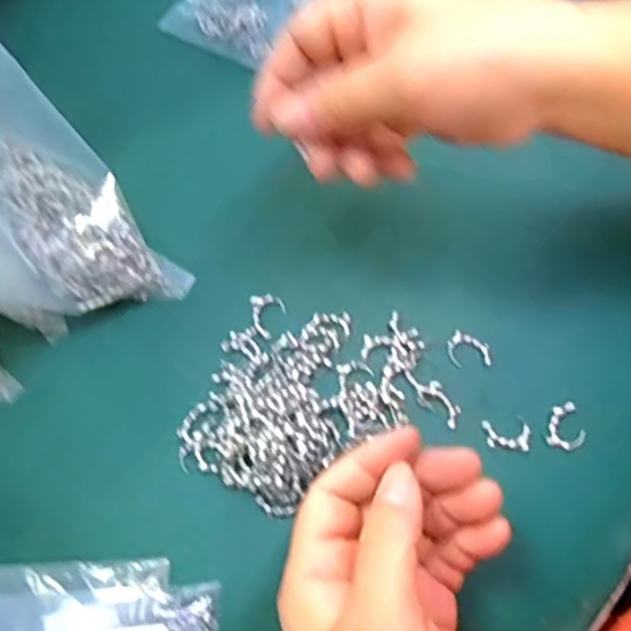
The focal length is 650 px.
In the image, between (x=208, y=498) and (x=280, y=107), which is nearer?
(x=280, y=107)

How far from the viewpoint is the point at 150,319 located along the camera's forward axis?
0.325 m

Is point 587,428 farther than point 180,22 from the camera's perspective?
No

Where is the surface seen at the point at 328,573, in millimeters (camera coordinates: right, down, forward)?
(4, 88, 230)

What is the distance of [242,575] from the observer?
0.290 m

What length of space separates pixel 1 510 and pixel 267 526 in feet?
0.387

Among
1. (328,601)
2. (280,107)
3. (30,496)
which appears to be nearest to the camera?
(328,601)

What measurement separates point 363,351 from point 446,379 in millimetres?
41

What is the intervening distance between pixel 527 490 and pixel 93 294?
0.220 metres

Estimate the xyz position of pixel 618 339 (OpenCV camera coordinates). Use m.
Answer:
(0.150, 0.011, 0.325)

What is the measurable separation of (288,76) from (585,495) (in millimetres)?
224

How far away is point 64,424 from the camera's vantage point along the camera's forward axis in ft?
1.013

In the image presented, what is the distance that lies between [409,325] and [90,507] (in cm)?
16.9

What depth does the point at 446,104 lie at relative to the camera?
23.1 centimetres

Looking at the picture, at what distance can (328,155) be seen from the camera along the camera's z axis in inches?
10.30

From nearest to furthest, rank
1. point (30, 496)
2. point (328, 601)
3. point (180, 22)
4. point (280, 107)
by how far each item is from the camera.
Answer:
point (328, 601) < point (280, 107) < point (30, 496) < point (180, 22)

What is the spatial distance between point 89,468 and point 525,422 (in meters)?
0.201

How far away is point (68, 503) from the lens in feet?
0.961

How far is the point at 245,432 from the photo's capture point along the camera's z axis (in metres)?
0.291

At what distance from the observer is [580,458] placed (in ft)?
0.992

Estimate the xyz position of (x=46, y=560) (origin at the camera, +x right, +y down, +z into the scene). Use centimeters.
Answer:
(-11.5, 10.4, 28.4)

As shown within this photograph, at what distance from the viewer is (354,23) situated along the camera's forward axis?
241mm
